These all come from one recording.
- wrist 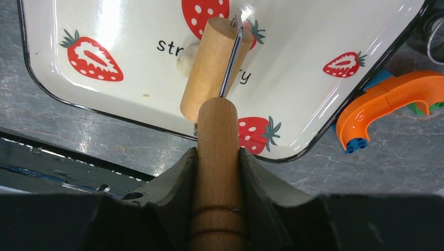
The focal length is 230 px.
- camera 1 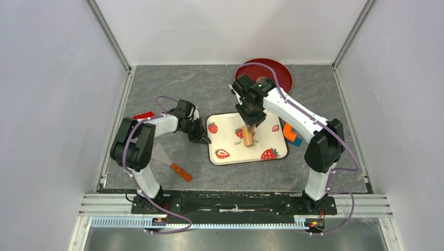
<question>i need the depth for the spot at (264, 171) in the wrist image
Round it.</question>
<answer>4 inches</answer>
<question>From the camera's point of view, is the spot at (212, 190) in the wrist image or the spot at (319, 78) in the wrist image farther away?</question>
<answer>the spot at (319, 78) in the wrist image</answer>
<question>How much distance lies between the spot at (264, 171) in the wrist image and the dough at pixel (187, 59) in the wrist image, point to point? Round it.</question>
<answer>7 inches</answer>
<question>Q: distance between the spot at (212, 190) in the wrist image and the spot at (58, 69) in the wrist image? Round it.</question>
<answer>10 inches</answer>
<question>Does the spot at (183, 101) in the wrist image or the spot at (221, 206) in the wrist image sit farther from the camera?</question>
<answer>the spot at (183, 101) in the wrist image</answer>
